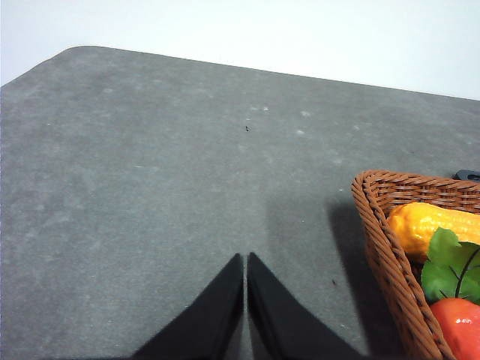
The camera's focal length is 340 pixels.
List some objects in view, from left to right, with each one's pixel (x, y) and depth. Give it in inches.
- brown wicker basket: [375, 193], 11.7 in
- yellow corn: [414, 223], 10.3 in
- green leaf: [451, 268], 8.6 in
- red tomato: [458, 319], 7.8 in

